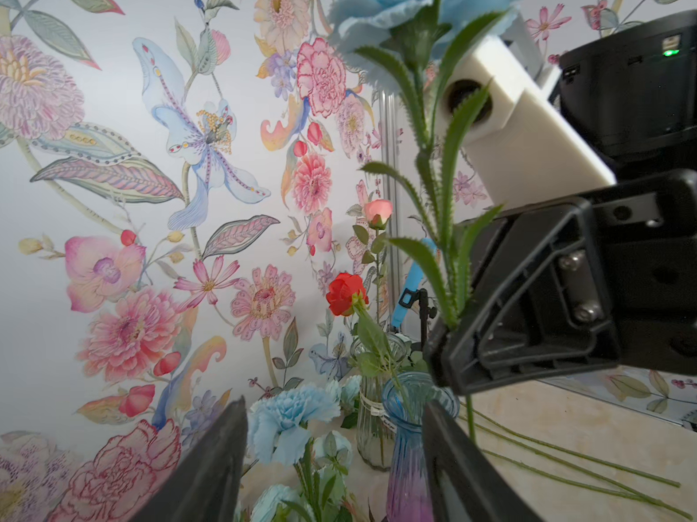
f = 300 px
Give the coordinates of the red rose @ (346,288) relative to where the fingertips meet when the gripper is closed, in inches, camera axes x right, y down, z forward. (0.8, 0.5, 16.4)
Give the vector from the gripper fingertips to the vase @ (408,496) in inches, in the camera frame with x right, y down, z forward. (4.0, 10.6, 12.5)
